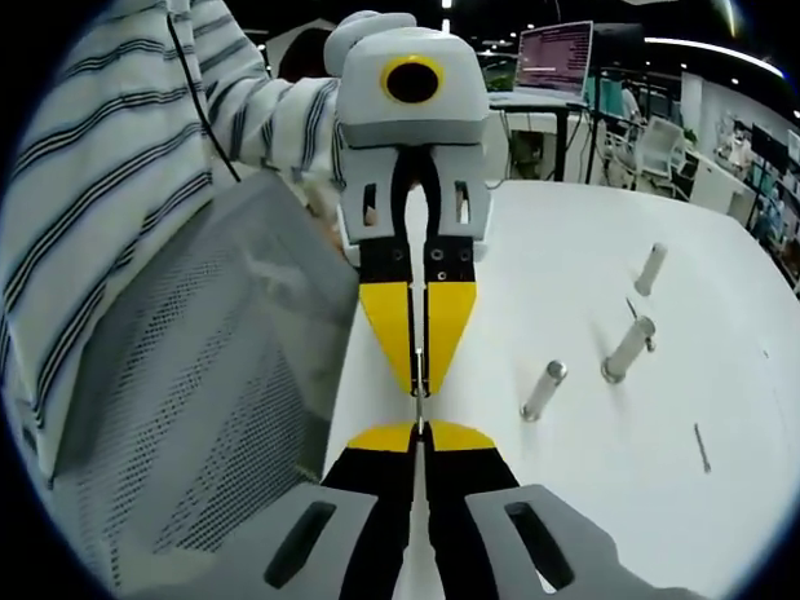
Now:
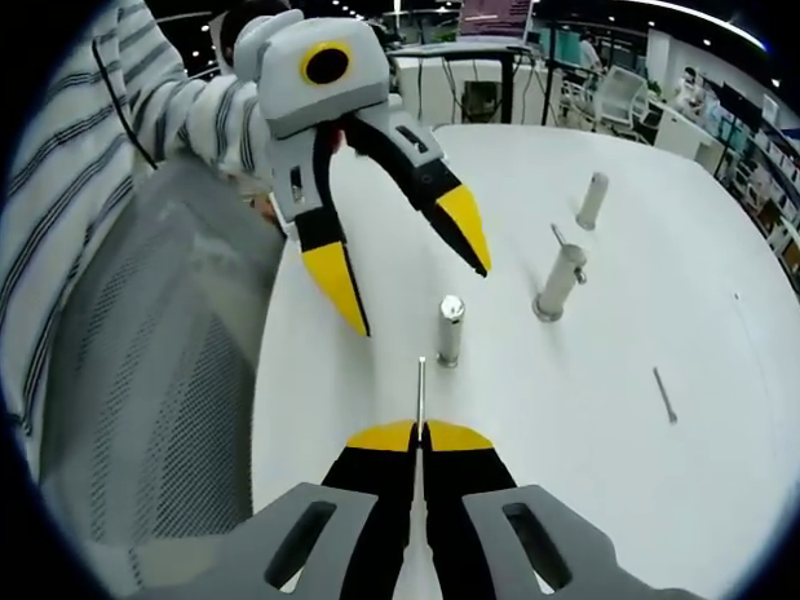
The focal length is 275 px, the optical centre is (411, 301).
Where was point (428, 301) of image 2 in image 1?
[511, 354]
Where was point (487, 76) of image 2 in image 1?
[540, 127]
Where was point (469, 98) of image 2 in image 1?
[517, 147]
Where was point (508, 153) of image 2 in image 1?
[571, 214]
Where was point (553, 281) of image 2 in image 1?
[623, 347]
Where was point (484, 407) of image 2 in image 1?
[558, 460]
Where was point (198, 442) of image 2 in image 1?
[253, 473]
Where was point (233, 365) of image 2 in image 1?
[298, 403]
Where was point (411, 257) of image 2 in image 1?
[493, 315]
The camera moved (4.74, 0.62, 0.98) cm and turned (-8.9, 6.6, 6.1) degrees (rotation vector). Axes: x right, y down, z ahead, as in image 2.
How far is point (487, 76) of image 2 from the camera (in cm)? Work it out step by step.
Match in image 1: (540, 127)
Lens distortion: too large to triangulate
Depth by eye ~ 135.7 cm
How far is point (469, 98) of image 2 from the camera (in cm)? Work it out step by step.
Match in image 1: (517, 147)
Lens distortion: too large to triangulate
Depth by eye ~ 165.4 cm
